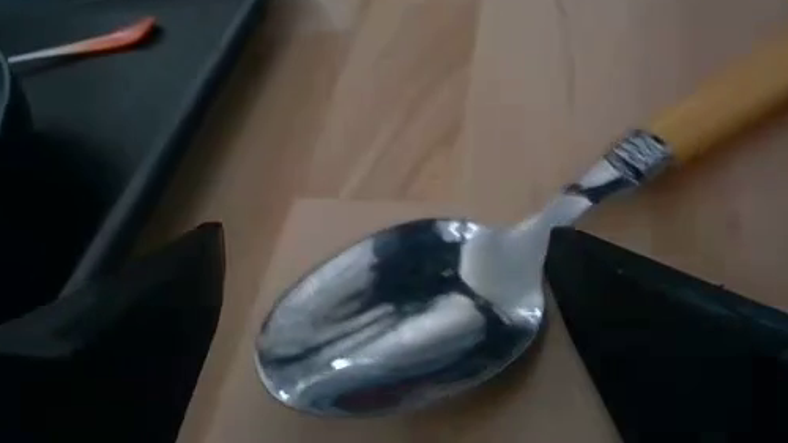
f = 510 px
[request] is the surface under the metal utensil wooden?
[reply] Yes, it looks like a wood-grain surface.
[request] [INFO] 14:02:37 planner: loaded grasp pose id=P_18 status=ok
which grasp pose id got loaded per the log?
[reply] P_18
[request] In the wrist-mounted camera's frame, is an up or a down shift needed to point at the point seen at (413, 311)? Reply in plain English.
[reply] Should be down.
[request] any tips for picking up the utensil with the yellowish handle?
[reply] Grip it by the handle rather than the smooth, curved metal bowl, which could slip.
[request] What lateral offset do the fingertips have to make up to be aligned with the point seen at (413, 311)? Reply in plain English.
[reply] Just about 0.4 cm to the right.
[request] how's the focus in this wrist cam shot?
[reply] Soft and somewhat blurry
